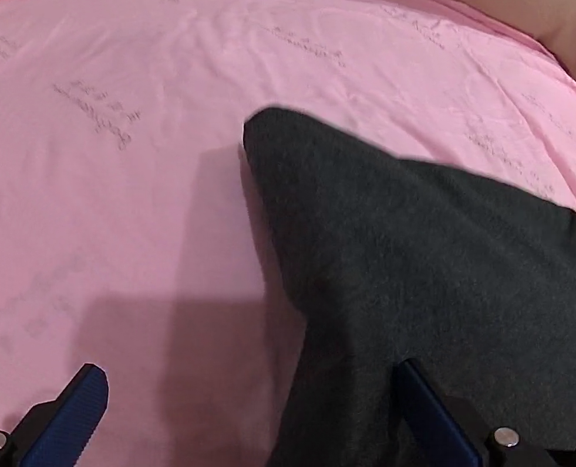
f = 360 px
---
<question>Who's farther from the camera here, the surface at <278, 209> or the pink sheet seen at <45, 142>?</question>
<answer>The pink sheet seen at <45, 142>.</answer>
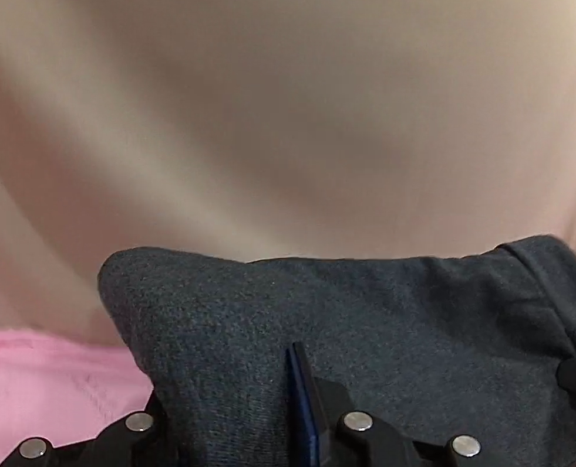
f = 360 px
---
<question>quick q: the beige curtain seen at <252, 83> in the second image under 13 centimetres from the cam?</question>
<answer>No.</answer>
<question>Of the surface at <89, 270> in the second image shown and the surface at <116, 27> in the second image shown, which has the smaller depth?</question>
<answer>The surface at <116, 27> in the second image shown.</answer>
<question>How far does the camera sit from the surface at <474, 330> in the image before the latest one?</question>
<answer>12.9 centimetres.</answer>
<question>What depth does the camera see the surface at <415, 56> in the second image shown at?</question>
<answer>28.4 centimetres.</answer>
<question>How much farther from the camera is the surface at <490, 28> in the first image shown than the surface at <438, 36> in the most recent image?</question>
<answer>18.5 centimetres.</answer>
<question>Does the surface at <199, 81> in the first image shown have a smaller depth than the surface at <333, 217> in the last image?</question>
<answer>Yes.</answer>
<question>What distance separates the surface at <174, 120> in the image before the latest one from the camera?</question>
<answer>21.7 centimetres.</answer>
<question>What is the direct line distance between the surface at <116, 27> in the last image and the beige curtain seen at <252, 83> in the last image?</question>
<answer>12.8 centimetres.</answer>
